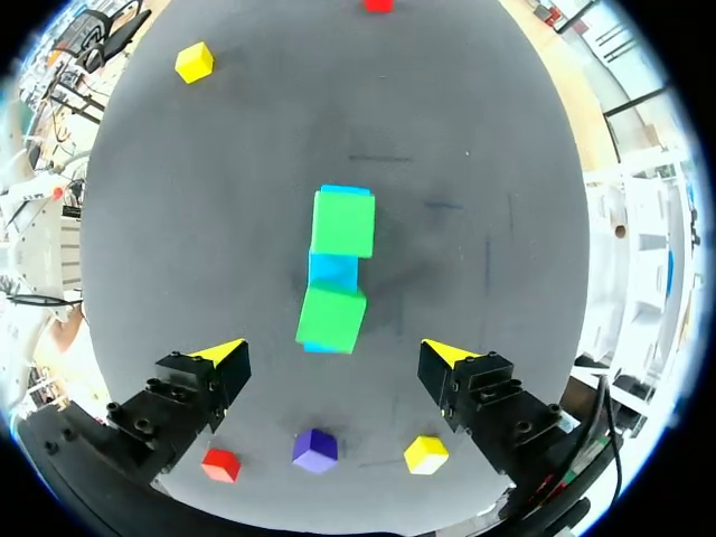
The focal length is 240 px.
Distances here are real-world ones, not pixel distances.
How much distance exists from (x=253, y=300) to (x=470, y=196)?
192mm

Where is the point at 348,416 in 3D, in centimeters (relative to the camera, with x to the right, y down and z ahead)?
(0.5, 13.8, 17.7)

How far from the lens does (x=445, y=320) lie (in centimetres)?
17.5

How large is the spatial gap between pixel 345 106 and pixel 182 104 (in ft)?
0.538

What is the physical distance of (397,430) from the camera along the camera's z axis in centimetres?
18.0

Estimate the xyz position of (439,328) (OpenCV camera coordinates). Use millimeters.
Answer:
(78, 55, 175)

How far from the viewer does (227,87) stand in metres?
0.157

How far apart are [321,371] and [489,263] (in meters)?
0.166

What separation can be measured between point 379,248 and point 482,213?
96 mm

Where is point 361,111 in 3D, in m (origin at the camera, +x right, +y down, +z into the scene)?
(0.015, -0.121, 0.163)

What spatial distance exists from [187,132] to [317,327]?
0.668 ft

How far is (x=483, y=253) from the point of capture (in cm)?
17.3

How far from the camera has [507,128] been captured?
0.550ft

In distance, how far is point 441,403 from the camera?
2.88 inches

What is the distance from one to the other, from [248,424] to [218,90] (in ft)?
1.054

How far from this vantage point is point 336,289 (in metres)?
0.124

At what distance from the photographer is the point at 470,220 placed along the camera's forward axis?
17.1 centimetres

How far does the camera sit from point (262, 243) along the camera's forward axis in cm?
16.7
